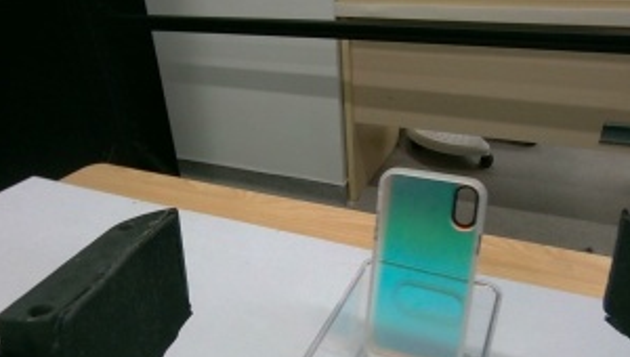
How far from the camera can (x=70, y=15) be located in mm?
1506

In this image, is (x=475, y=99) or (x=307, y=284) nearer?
(x=307, y=284)

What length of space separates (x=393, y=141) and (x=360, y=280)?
184.5 cm

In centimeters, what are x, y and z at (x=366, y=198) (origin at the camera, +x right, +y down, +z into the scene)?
(20.9, 8.1, 180.8)

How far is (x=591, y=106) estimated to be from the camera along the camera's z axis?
1.246m

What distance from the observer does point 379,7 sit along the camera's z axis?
1351 millimetres

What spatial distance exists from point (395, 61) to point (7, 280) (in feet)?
4.035

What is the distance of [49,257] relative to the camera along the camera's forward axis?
50.5 cm

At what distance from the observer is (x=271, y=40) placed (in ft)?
5.236

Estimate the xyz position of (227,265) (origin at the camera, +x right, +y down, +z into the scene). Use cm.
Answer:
(-8.6, 8.8, 46.5)

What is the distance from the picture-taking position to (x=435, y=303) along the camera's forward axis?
31.6cm

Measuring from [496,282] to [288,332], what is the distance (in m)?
0.195

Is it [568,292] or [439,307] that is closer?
[439,307]

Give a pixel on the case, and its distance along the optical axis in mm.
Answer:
(429, 265), 316 mm

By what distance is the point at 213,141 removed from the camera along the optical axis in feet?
6.340

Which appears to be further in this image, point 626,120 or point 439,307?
point 626,120

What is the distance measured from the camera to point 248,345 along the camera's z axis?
370 mm

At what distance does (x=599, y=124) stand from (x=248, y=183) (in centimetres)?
129.2
